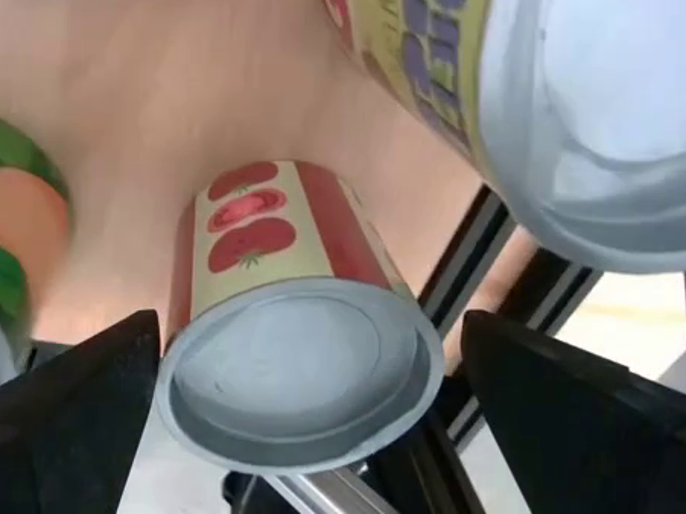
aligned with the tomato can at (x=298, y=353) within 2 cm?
Yes.

